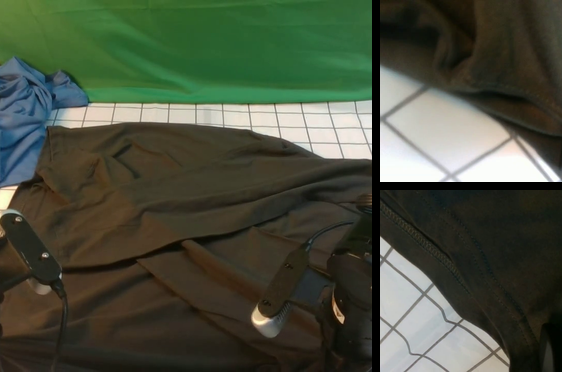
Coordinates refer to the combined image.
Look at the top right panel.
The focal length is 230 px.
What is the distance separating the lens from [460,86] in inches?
4.14

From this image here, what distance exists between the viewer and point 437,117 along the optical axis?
11.5 centimetres

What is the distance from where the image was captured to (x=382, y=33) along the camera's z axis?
104 mm

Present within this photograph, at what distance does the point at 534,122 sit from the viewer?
0.366ft

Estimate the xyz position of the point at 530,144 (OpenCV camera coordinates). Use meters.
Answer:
(0.032, 0.029, 0.119)

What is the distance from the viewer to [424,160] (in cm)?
12.4

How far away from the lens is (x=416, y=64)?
106 mm

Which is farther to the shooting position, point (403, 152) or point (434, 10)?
point (403, 152)

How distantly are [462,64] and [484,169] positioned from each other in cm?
6.1

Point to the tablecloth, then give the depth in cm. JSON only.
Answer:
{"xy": [431, 131], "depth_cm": 11.8}

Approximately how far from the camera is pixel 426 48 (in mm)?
106

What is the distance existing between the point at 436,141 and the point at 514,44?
63mm

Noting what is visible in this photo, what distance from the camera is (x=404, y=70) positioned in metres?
0.106

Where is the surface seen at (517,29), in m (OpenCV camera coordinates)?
(0.020, -0.027, 0.100)

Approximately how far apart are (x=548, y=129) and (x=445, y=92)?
54mm

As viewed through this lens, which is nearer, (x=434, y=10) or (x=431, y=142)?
(x=434, y=10)
